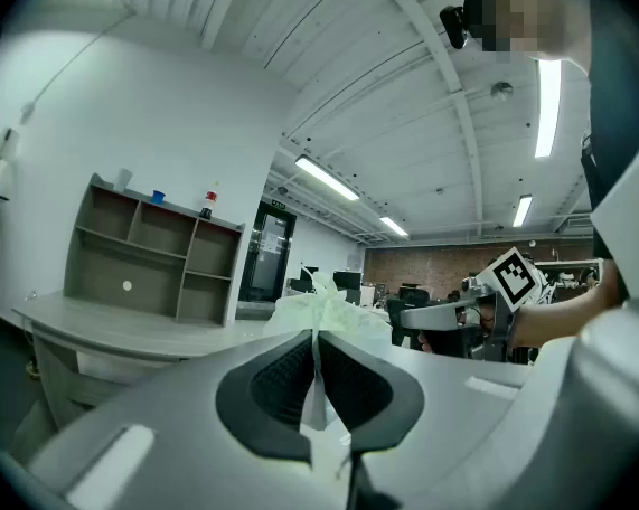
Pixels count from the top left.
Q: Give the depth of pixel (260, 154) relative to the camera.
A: 109.7 centimeters, roughly.
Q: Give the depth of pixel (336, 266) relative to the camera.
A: 517.6 centimeters, roughly.
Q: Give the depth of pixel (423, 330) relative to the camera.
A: 21.7 centimeters, roughly.
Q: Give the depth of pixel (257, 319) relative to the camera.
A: 336.1 centimeters, roughly.
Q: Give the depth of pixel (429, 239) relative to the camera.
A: 442.7 centimeters, roughly.
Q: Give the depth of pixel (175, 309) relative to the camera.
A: 74.8 centimeters, roughly.
